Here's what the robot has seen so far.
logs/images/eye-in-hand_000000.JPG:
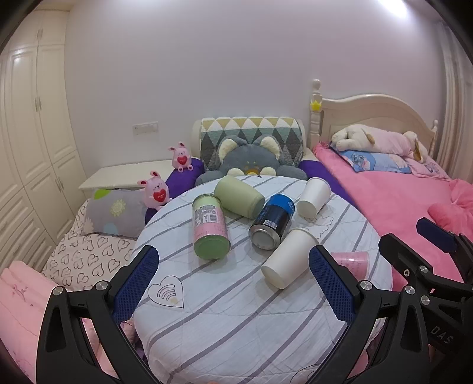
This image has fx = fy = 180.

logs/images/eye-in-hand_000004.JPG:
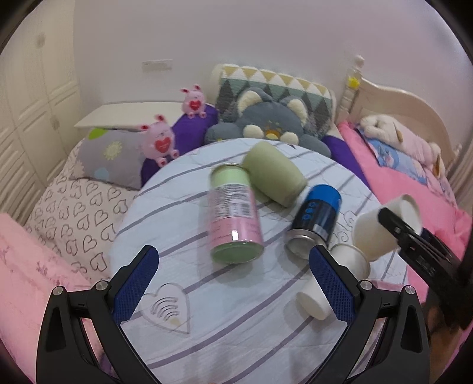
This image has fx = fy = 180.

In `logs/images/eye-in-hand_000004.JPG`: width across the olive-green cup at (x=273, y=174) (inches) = 2.8
